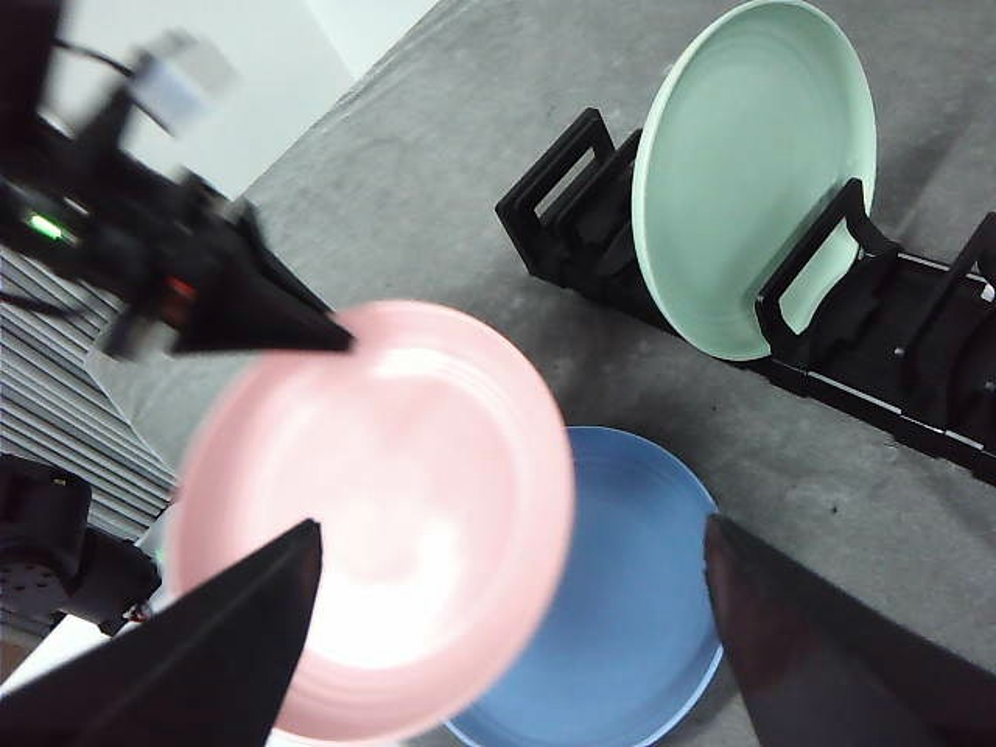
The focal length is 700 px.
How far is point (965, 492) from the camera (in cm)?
37.4
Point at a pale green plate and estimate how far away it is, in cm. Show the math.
Position in the image: (758, 128)
Endpoints: (657, 304), (841, 33)
Size in the image = sqrt((841 - 657)**2 + (304 - 33)**2) = 328 px
Actual size ~ 19.2 cm
Distance from the camera = focal length * actual size / size in the image = 700 * 19.2 / 328 = 41.0 cm
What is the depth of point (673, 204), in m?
0.390
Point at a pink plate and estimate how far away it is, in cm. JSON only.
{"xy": [420, 442], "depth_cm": 35.2}
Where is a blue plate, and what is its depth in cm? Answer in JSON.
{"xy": [624, 654], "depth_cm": 38.9}
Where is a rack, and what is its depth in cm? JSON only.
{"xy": [852, 361], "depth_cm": 43.0}
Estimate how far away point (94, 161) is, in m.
0.287
